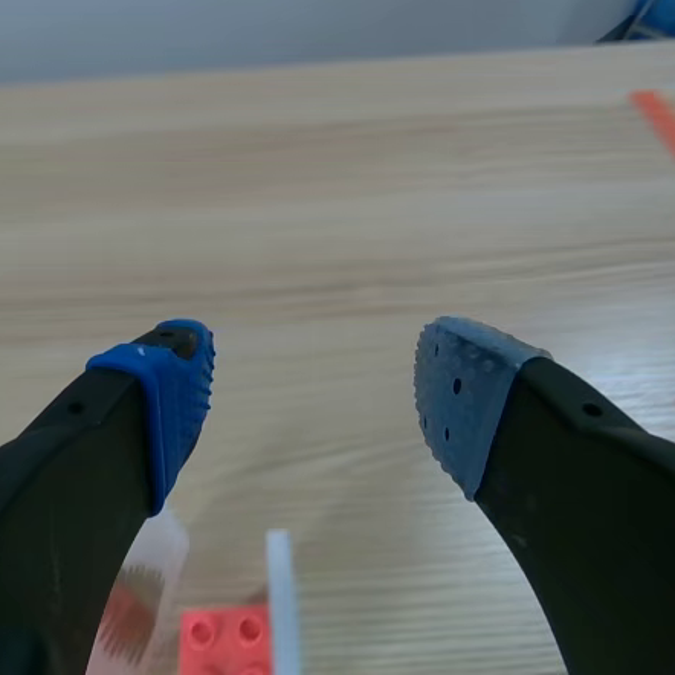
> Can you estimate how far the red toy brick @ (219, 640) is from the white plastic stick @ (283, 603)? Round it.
4 cm
